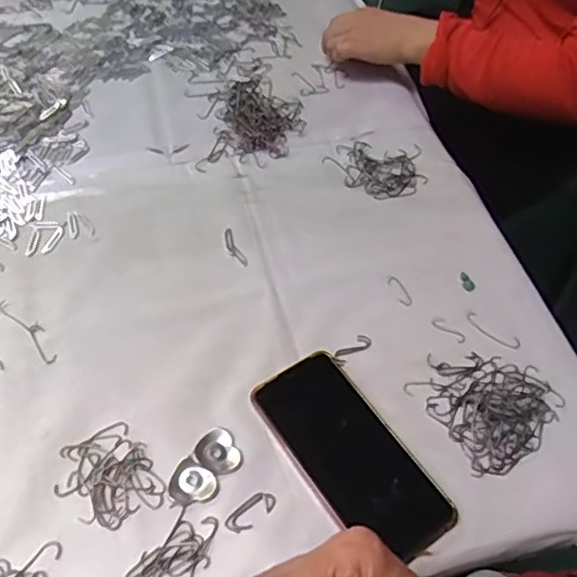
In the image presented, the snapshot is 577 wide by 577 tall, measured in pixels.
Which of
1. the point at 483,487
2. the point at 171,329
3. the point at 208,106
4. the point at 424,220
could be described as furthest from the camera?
the point at 208,106

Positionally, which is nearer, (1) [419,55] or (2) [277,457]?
(2) [277,457]

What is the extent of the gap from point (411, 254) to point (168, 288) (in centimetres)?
23.1

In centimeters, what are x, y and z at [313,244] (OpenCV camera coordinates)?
(2.4, -4.2, 57.7)

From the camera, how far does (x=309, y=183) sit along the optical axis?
0.633 meters

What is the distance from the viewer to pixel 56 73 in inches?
27.46

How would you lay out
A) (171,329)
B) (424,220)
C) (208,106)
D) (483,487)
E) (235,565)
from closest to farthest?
1. (235,565)
2. (483,487)
3. (171,329)
4. (424,220)
5. (208,106)

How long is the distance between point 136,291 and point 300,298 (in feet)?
0.486

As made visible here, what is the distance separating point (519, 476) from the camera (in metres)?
0.462

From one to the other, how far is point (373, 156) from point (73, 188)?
31.5 cm

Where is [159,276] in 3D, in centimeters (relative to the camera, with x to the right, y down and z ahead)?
(-11.8, -1.1, 55.2)

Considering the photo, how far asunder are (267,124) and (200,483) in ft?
1.287

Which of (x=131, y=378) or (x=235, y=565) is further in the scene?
(x=131, y=378)

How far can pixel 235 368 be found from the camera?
19.66 inches

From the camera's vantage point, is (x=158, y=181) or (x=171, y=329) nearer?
(x=171, y=329)

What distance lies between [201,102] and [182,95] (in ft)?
0.082

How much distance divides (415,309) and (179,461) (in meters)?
0.245

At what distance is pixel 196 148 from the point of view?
25.29 inches

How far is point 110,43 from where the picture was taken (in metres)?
0.735

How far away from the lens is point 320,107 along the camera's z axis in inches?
27.00

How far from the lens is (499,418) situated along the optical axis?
0.484 meters

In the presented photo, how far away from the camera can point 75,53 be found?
71.9cm

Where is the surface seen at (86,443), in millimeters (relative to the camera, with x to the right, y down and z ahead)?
(-154, 118, 457)
